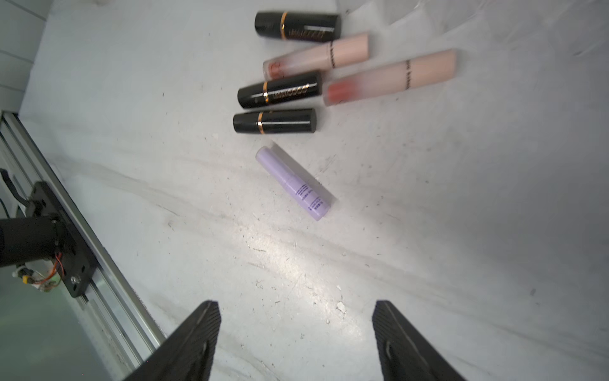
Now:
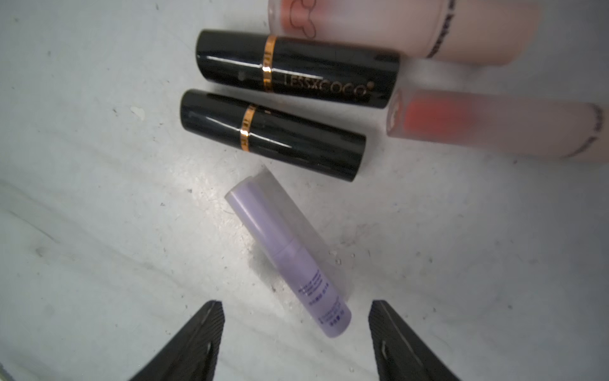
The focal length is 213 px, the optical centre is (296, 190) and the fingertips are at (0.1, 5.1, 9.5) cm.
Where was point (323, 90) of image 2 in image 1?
[289, 95]
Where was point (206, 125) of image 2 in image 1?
[243, 127]
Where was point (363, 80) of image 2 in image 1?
[304, 84]
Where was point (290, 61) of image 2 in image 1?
[274, 88]
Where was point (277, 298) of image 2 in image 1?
[291, 216]
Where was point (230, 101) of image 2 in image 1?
[252, 113]
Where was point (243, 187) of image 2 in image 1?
[262, 150]
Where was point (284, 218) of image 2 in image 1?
[285, 163]
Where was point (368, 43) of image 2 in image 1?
[305, 71]
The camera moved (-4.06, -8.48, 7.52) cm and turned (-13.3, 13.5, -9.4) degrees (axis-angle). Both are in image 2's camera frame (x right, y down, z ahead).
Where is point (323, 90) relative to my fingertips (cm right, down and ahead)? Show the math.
Same point in image 1: (289, 95)
Lens distortion: small, but non-square pixels can throw off triangulation
Depth by eye ≈ 8.4 cm
Right of the camera ≈ 1.1 cm
Down from the camera ≈ -3.7 cm
Offset = (right, down, depth) − fingertips = (1.1, -3.7, 8.4) − (0.1, 5.1, 9.5) = (1.0, -8.8, -1.1) cm
Between the fingers? no
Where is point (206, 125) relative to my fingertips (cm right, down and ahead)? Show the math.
Same point in image 1: (243, 127)
Lens distortion: small
Corrected for the turn = (243, 127) rotated by (13.3, -13.5, 9.4) degrees = (194, 44)
Disparity in y = 44 − 125 = -81 px
Pixels from centre = 44 − 190 = -146 px
Depth = (focal length × move down − pixels from centre × move ahead) / disparity = (213 × (-8.48) − (-146) × 7.52) / (-81) = (-1806.24 − (-1097.92)) / (-81) = -708.32 / (-81) = 8.7 cm
Right of the camera ≈ -3.7 cm
Down from the camera ≈ -2.5 cm
Offset = (right, down, depth) − fingertips = (-3.7, -2.5, 8.7) − (0.1, 5.1, 9.5) = (-3.8, -7.6, -0.8) cm
Between the fingers? no
